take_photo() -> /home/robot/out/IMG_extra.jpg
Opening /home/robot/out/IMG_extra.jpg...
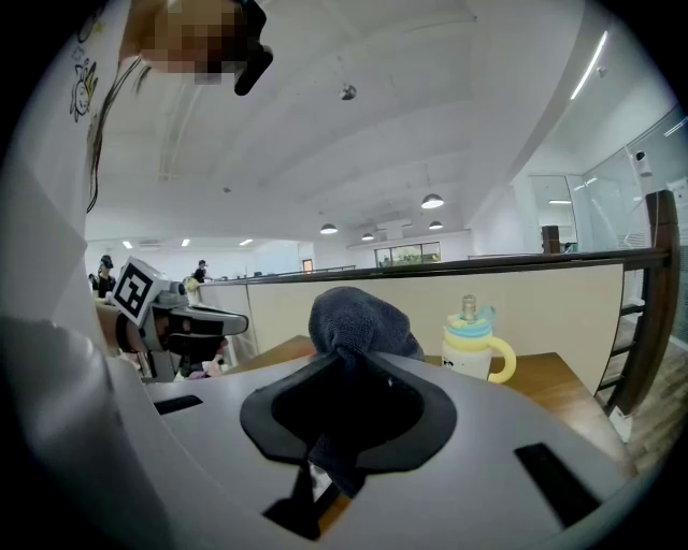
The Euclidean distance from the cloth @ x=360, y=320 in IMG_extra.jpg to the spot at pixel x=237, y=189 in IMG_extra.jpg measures five hundred nineteen centimetres.
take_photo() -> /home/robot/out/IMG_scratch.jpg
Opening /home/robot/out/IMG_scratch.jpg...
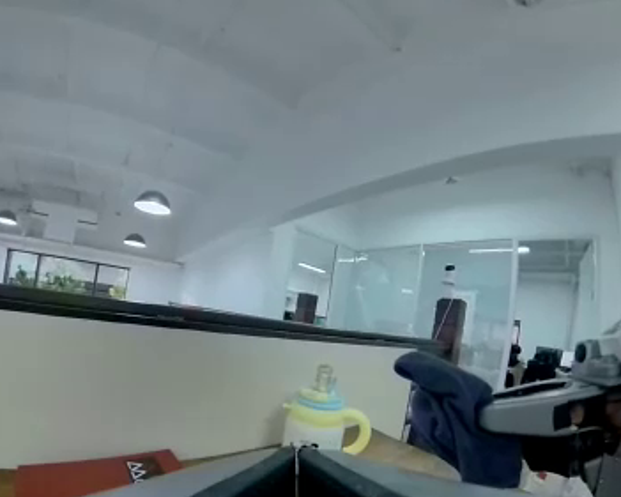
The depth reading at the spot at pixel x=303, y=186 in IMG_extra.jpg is four hundred eleven centimetres.
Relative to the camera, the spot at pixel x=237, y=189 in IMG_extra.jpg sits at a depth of three hundred fifty-five centimetres.
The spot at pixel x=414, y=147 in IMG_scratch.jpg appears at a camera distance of one hundred ninety-four centimetres.
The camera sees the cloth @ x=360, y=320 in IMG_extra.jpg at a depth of ten centimetres.
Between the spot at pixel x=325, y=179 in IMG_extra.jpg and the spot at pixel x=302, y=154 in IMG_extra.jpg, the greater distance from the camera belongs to the spot at pixel x=325, y=179 in IMG_extra.jpg.
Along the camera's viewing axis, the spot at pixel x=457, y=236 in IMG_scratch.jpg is three hundred fifty-three centimetres out.
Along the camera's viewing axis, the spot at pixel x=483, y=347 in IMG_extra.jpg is twenty-six centimetres out.
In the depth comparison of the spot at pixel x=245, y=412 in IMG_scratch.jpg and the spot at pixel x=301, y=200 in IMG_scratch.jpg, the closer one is the spot at pixel x=245, y=412 in IMG_scratch.jpg.
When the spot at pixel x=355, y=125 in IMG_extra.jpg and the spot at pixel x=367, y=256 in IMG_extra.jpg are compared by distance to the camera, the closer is the spot at pixel x=355, y=125 in IMG_extra.jpg.
